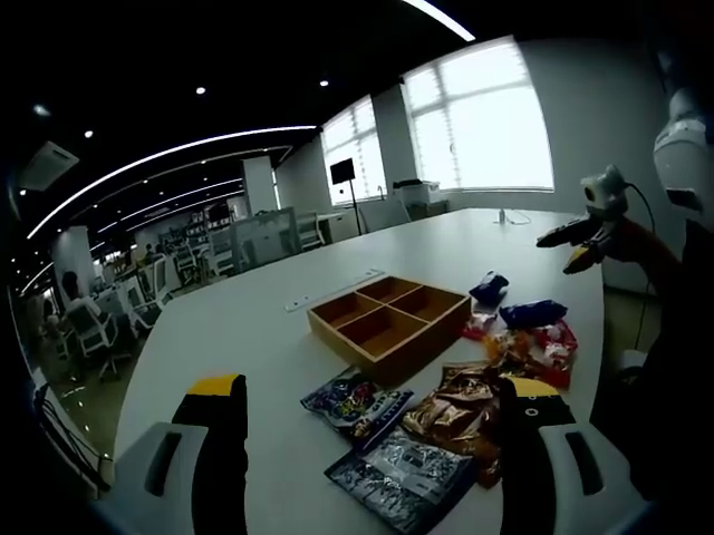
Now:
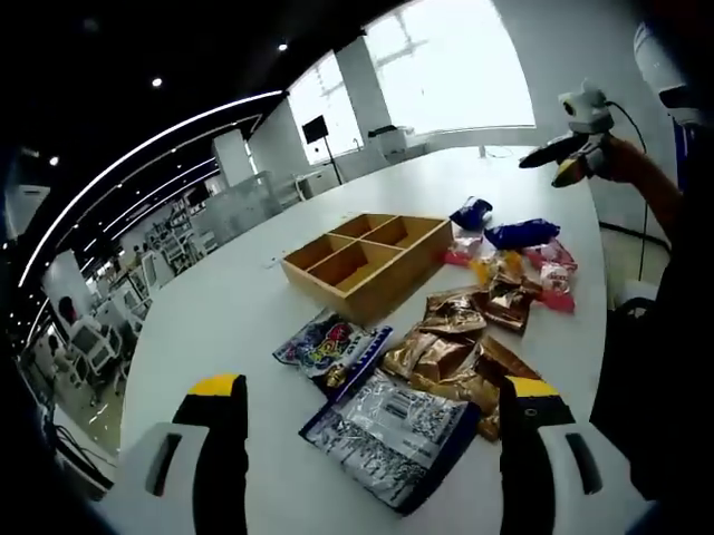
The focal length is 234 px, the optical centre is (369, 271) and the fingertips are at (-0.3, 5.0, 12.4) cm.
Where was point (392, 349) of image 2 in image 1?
[411, 410]
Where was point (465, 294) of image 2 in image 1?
[477, 368]
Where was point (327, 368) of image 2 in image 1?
[354, 421]
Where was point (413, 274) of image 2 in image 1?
[433, 344]
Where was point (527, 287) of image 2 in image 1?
[531, 364]
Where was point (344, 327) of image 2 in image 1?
[369, 386]
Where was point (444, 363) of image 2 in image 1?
[455, 425]
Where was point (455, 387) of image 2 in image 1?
[463, 444]
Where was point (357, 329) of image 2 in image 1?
[381, 389]
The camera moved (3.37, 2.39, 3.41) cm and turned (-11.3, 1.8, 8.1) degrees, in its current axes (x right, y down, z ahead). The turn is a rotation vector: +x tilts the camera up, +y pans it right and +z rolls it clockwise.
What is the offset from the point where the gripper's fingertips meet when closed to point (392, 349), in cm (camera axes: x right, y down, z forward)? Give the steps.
In image 1: (411, 410)
Lens distortion: too large to triangulate
Estimated depth ≈ 20.3 cm
Right of the camera ≈ 2.0 cm
Down from the camera ≈ 7.1 cm
From the fingertips = (right, down, depth) - fingertips = (2.0, 7.1, 20.3) - (-0.3, 5.0, 12.4) = (2.3, 2.1, 7.9) cm
Between the fingers? no
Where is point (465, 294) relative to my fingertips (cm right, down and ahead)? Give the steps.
In image 1: (477, 368)
Lens distortion: too large to triangulate
Estimated depth ≈ 23.1 cm
Right of the camera ≈ 10.1 cm
Down from the camera ≈ 2.5 cm
From the fingertips = (right, down, depth) - fingertips = (10.1, 2.5, 23.1) - (-0.3, 5.0, 12.4) = (10.4, -2.5, 10.7) cm
Between the fingers? no
